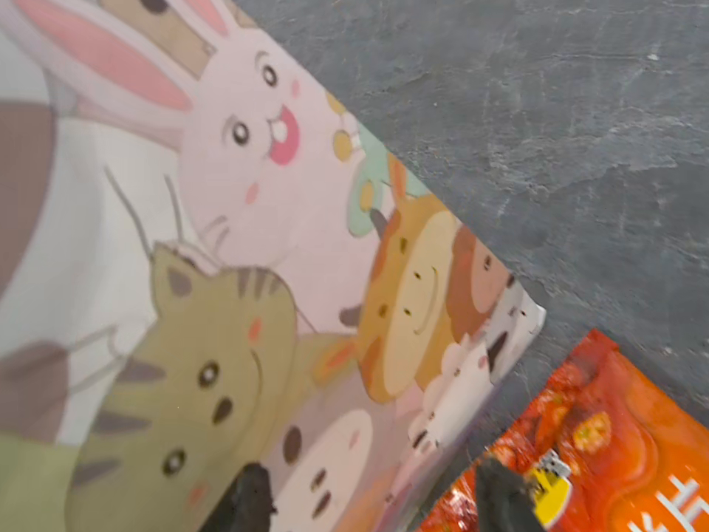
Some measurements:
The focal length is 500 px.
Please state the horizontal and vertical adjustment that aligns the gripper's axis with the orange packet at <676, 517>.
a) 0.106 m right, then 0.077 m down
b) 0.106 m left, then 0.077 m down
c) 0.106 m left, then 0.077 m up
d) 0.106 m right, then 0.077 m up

a

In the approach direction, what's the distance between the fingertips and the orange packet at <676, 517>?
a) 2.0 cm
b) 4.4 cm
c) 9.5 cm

b

